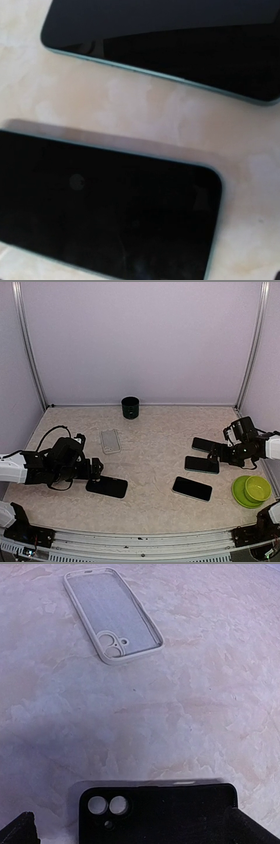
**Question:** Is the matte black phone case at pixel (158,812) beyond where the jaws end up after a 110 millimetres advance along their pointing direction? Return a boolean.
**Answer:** False

